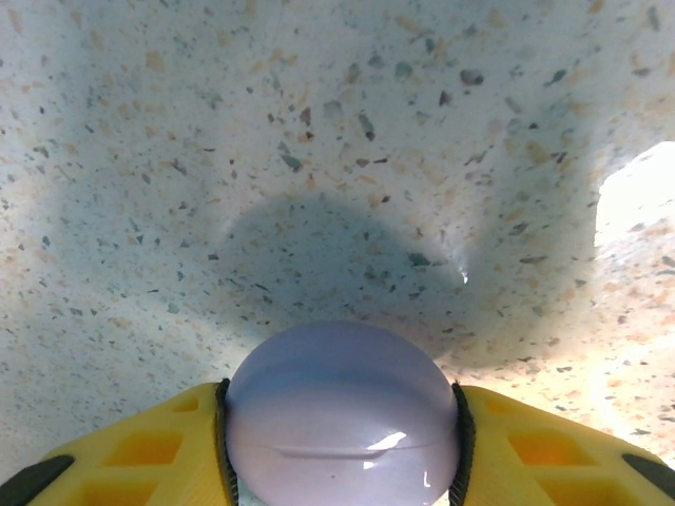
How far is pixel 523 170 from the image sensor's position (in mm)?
67

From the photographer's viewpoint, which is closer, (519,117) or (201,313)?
(519,117)

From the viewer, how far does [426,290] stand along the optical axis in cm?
8.7

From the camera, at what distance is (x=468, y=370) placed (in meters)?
0.098

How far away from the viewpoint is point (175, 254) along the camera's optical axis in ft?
0.334

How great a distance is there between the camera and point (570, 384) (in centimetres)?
9.2

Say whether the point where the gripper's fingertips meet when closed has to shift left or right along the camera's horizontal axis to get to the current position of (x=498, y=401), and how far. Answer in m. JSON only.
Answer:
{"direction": "right", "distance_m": 0.030}

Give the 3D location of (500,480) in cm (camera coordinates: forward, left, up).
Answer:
(6.0, -2.4, -3.3)

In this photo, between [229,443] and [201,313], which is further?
[201,313]

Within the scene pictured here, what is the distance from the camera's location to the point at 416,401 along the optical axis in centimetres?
7.4

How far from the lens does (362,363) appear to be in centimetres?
7.5

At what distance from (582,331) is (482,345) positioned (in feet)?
0.066

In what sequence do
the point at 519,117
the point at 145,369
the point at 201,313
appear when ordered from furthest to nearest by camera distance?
the point at 145,369, the point at 201,313, the point at 519,117

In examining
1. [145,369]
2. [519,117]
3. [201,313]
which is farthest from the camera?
[145,369]

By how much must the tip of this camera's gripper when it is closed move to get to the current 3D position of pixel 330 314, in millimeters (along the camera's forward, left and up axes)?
(7, 3, 21)

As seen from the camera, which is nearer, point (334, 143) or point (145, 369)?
point (334, 143)

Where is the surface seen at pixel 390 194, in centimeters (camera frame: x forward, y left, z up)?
(7.6, -1.0, 1.2)

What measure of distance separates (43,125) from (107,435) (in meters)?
0.067

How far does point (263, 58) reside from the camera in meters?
0.068

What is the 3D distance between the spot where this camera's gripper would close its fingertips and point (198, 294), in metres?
0.048

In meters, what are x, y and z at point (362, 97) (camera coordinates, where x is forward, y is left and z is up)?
(0.067, -0.004, 0.026)

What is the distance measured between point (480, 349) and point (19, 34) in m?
0.113

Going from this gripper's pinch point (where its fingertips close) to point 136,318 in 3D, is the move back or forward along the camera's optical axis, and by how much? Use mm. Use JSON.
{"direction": "forward", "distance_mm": 31}

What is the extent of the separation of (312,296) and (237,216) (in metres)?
0.025

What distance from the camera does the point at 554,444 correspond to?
70 mm

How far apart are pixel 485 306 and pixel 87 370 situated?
146mm

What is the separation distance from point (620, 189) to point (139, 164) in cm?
9.1
